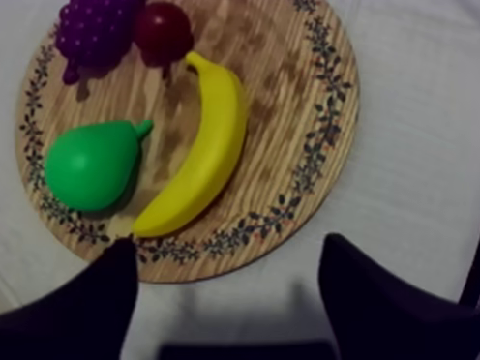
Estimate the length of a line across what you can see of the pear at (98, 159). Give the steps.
True size ≈ 7.3 cm
Edge pixels: (98, 123), (98, 213)
Size in pixels = 213 - 123 = 90 px
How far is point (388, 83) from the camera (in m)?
0.295
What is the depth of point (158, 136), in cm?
33.3
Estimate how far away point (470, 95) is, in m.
0.276
